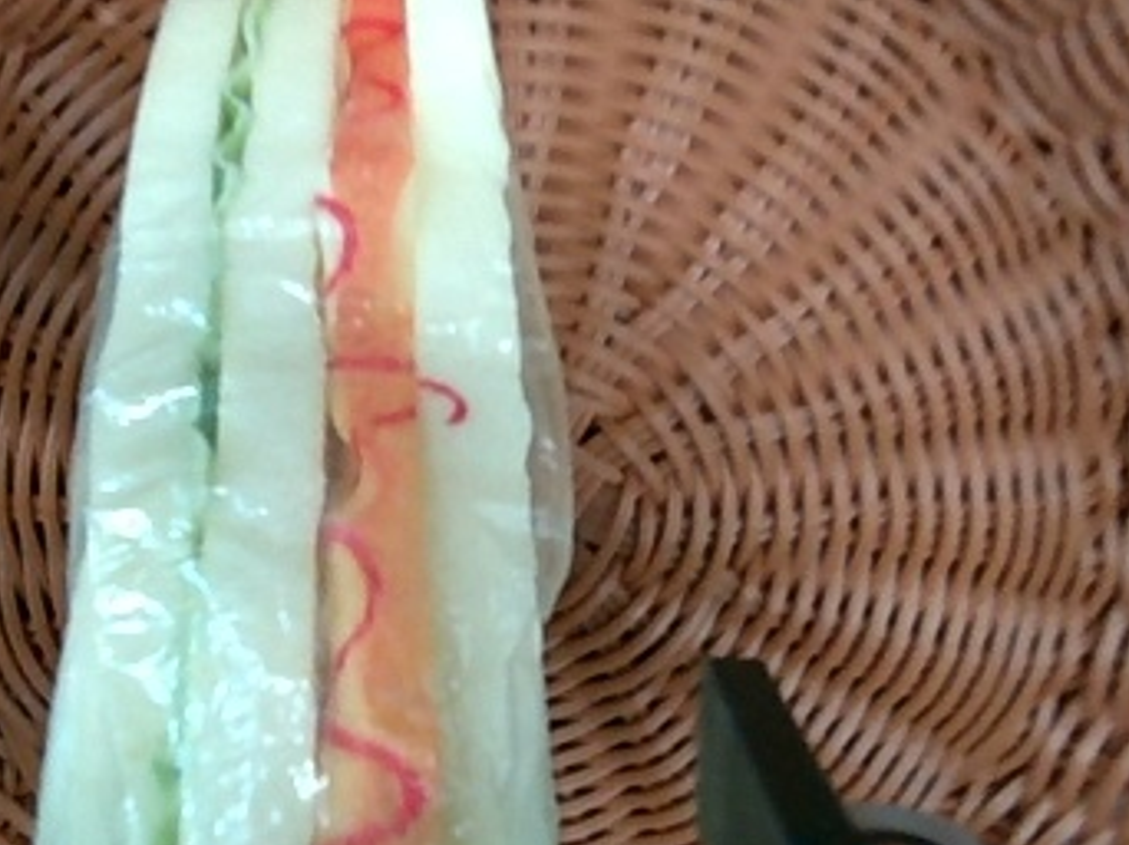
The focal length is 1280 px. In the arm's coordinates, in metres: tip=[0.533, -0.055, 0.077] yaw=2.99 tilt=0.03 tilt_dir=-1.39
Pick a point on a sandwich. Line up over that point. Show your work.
Sandwich: at (315, 552)
Spot straight below the gripper: (343, 681)
Offset right in the image ≈ 0.000 m
Offset up in the image ≈ 0.028 m
Image right, in the arm's axes = (cos(yaw), sin(yaw)) = (cos(2.99), sin(2.99)) = (-0.989, 0.151)
Image up, in the arm's axes = (-sin(yaw), cos(yaw)) = (-0.151, -0.989)
Move = offset right × image right + offset up × image up = 0.000 × (-0.989, 0.151) + 0.028 × (-0.151, -0.989) = (-0.004, -0.028) m
Goal = tip + move = (0.533, -0.055) + (-0.004, -0.028) = (0.529, -0.083) m
Length of the move = √((-0.004)² + (-0.028)²) = 0.028 m
Lined up already (within 0.02 m)? 0.028 ≥ 0.02, so no
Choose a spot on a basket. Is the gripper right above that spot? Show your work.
Basket: at (958, 222)
Spot straight below the gripper: (343, 681)
Offset right in the image ≈ 0.100 m
Offset up in the image ≈ 0.053 m
Image right, in the arm's axes = (cos(yaw), sin(yaw)) = (cos(2.99), sin(2.99)) = (-0.989, 0.151)
Image up, in the arm's axes = (-sin(yaw), cos(yaw)) = (-0.151, -0.989)
Move = offset right × image right + offset up × image up = 0.100 × (-0.989, 0.151) + 0.053 × (-0.151, -0.989) = (-0.107, -0.037) m
Goal = tip + move = (0.533, -0.055) + (-0.107, -0.037) = (0.426, -0.092) m
Length of the move = √((-0.107)² + (-0.037)²) = 0.113 m
Lined up (within 0.02 m)? 0.113 ≥ 0.02, so no
